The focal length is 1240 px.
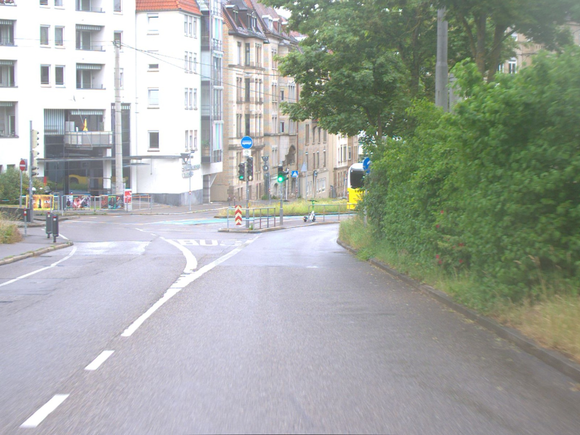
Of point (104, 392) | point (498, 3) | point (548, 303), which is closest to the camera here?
point (104, 392)

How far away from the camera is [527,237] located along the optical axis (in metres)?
14.8

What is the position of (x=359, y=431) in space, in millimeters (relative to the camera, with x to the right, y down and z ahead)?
(471, 1445, 8440)

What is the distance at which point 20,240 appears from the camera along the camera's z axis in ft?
130

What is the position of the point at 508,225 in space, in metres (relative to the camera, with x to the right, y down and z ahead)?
(2.74, 0.10, 15.55)

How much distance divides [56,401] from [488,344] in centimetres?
560

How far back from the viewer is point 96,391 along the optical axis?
408 inches

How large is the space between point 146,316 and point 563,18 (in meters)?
9.08

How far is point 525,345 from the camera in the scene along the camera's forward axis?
13.2 metres

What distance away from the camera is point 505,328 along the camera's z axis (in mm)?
14328

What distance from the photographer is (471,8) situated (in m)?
21.6

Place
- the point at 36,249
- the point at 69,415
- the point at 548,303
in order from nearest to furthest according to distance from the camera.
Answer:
the point at 69,415 < the point at 548,303 < the point at 36,249

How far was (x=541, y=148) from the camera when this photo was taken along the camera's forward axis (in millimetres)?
15035

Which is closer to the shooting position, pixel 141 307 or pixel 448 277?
pixel 141 307

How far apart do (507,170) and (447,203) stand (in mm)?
6860

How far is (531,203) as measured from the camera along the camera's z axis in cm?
1465

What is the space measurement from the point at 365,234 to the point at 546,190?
24.0 metres

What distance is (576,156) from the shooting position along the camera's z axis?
14.5m

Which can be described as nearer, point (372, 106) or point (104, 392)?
point (104, 392)

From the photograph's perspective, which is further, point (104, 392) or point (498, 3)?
point (498, 3)

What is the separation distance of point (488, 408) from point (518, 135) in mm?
6003

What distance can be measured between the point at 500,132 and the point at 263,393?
6.70 meters

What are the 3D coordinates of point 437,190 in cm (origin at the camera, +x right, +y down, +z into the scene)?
(271, -48, 2283)
